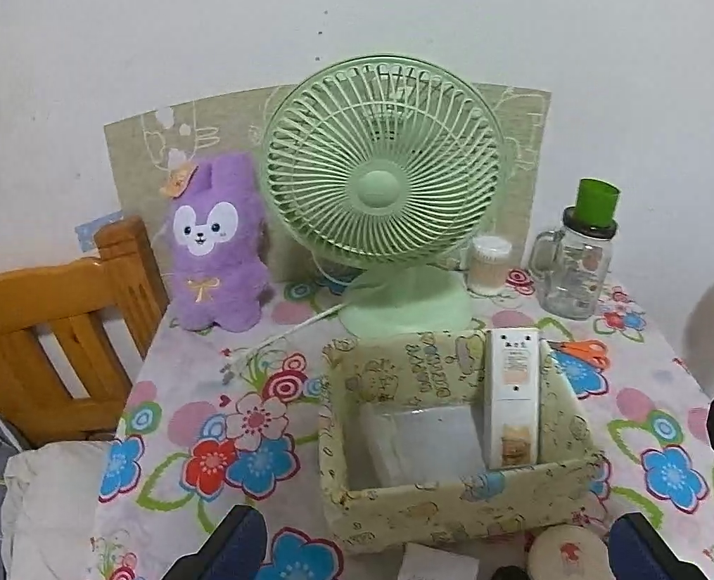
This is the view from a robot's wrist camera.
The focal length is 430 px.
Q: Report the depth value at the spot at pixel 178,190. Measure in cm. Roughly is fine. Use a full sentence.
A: The camera sees the spot at pixel 178,190 at a depth of 52 cm.
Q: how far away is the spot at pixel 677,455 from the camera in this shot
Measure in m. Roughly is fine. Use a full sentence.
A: The camera is separated from the spot at pixel 677,455 by 0.33 m.
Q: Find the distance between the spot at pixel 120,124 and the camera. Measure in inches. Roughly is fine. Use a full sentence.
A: In this image, the depth of the spot at pixel 120,124 is roughly 20 in.
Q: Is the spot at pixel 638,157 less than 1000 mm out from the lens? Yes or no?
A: Yes.
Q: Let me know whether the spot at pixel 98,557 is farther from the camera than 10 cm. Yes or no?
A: Yes.
